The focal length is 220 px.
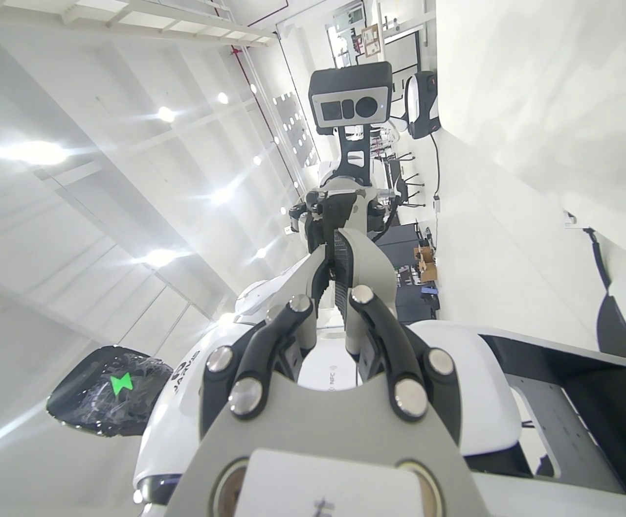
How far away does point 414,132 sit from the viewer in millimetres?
2738

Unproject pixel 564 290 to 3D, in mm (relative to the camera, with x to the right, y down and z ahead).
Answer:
(1272, 266, 1193)

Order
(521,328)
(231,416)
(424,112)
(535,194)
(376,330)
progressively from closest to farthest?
(231,416) → (376,330) → (535,194) → (521,328) → (424,112)

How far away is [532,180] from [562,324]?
5.169 feet

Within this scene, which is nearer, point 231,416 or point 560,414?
point 231,416

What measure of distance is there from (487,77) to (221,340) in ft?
2.093

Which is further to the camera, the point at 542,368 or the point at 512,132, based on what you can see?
the point at 542,368

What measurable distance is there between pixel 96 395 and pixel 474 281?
299.1cm

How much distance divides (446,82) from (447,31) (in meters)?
0.080

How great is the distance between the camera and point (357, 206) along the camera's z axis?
15.3 cm

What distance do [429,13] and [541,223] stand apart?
235.5 cm

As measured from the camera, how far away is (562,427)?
1.364ft

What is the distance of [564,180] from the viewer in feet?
0.687

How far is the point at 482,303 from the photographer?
238.4 cm

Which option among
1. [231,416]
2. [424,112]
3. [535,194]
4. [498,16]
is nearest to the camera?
[231,416]

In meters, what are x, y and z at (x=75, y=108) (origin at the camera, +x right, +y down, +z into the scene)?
(-3.758, -1.951, 3.167)

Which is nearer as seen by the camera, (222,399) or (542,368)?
(222,399)

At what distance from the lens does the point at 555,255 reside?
1216 mm

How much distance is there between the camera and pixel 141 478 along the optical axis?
12.93 inches

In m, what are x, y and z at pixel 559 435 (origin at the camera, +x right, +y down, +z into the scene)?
(0.427, 0.363, 0.404)

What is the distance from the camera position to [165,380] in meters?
0.528

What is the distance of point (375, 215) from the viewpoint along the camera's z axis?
18.6cm

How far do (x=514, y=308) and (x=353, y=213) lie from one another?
224.3cm
